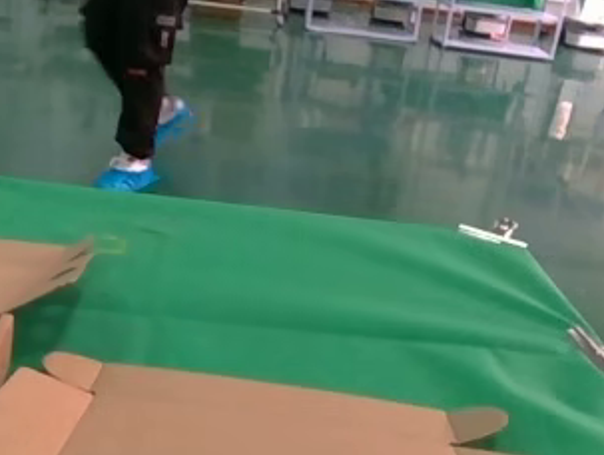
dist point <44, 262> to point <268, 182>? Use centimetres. Estimated: 267 centimeters.
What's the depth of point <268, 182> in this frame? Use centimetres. I'd estimate 331 centimeters.
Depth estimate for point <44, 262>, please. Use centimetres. Around 65 centimeters.
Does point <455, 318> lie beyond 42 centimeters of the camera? Yes
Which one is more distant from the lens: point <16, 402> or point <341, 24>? Point <341, 24> is further away.
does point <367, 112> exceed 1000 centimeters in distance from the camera No
